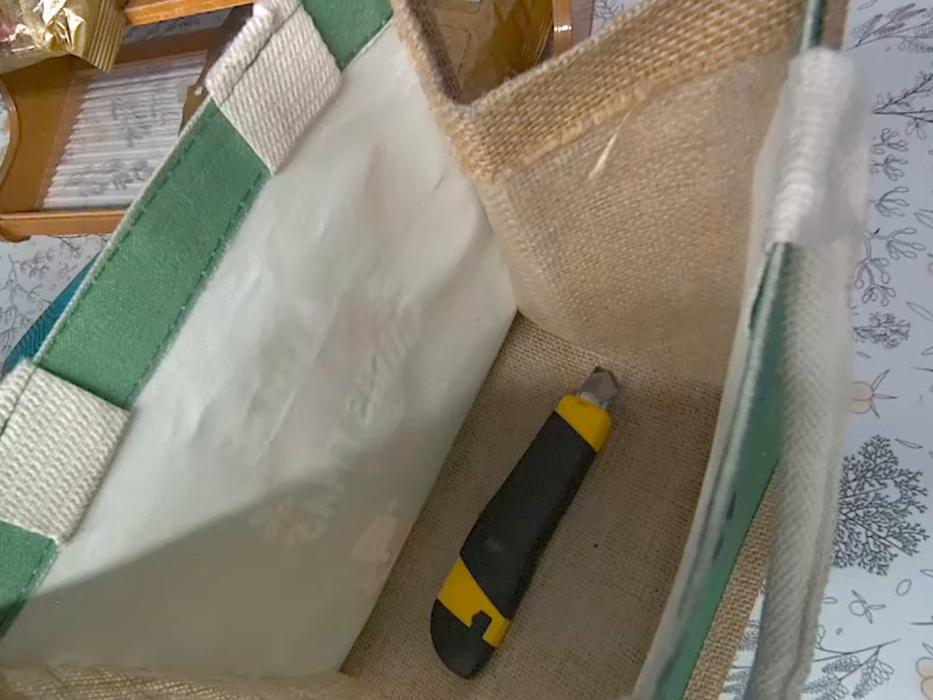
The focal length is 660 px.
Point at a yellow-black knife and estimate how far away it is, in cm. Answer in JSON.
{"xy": [527, 538], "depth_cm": 33.8}
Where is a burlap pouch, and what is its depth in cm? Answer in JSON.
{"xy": [618, 189], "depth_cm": 20.1}
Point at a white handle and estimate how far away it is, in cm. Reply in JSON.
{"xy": [802, 189], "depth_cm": 11.8}
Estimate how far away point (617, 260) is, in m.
0.231
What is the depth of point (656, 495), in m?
0.330
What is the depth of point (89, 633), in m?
0.207
